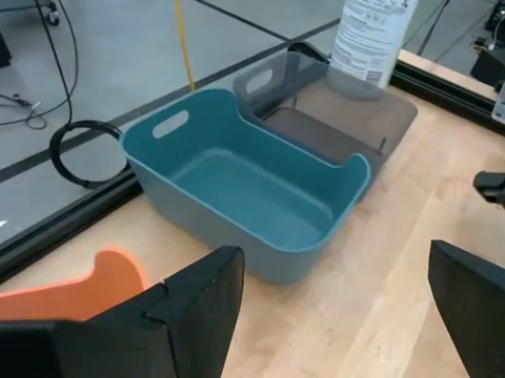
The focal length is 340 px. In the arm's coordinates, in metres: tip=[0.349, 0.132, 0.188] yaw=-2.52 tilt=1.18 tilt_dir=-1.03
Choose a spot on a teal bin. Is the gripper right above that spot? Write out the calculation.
Teal bin: pixel (236, 185)
Spot straight below the gripper: below the image
Error right in the image: about -0.054 m
Error up in the image: about 0.216 m
Image right, in the arm's axes = (cos(yaw), sin(yaw)) = (cos(-2.52), sin(-2.52)) = (-0.813, -0.582)
Image up, in the arm's axes = (-sin(yaw), cos(yaw)) = (0.582, -0.813)
Move = error right * image right + error up * image up = -0.054 * (-0.813, -0.582) + 0.216 * (0.582, -0.813) = (0.170, -0.144) m
Target = tip + move = (0.349, 0.132) + (0.170, -0.144) = (0.519, -0.012) m
Length of the move = sqrt(0.170^2 + (-0.144)^2) = 0.223 m
Lined up (within 0.02 m)? 0.223 >= 0.02, so no
